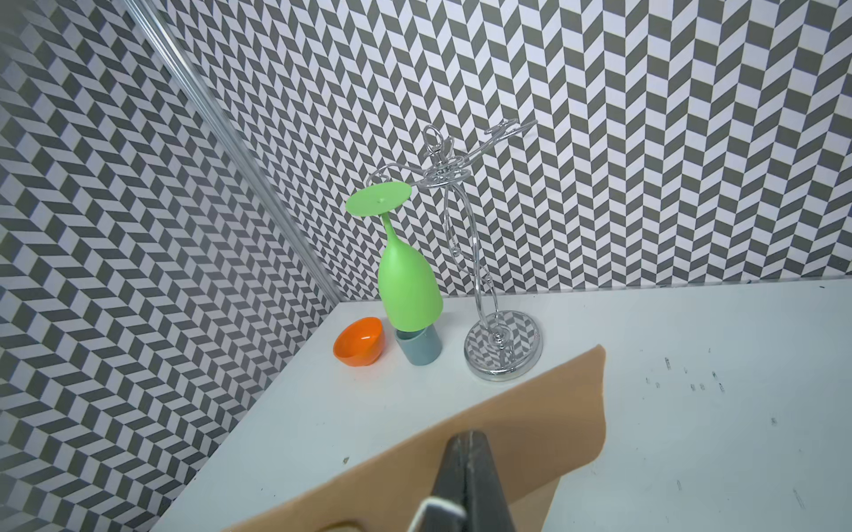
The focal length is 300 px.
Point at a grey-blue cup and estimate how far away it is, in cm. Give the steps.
Pixel: (421, 344)
Opposite edges: (401, 349), (441, 342)
Span in pixels = sqrt((441 - 401)^2 + (349 - 342)^2) = 41 px
Physical span ≈ 7.8 cm
Depth = focal length * physical span / span in pixels = 300 * 7.8 / 41 = 57.1 cm
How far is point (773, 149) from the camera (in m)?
0.377
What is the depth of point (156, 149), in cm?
56.5
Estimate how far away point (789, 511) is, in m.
0.287
